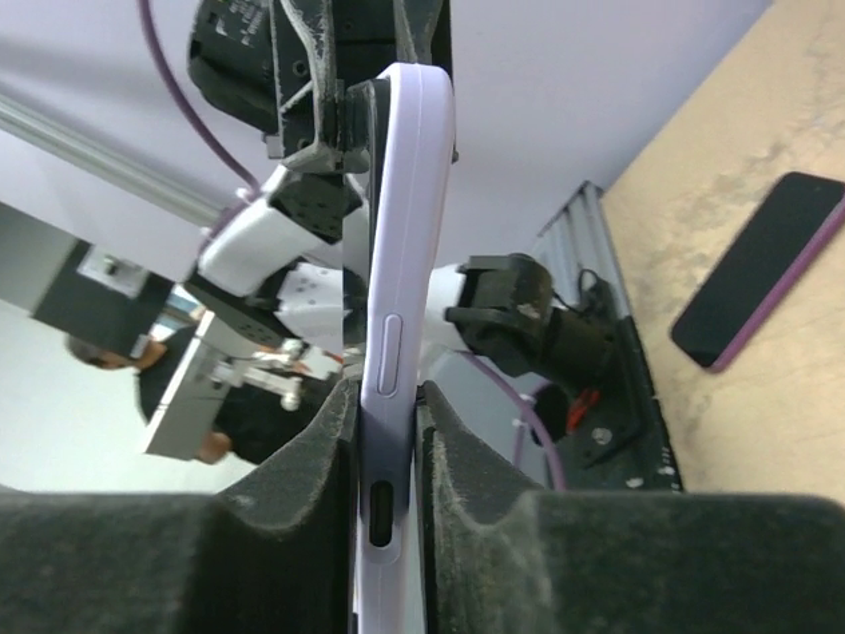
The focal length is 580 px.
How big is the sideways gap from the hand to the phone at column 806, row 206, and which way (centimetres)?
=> right 27.7 cm
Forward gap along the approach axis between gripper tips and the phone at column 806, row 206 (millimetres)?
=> about 223 mm
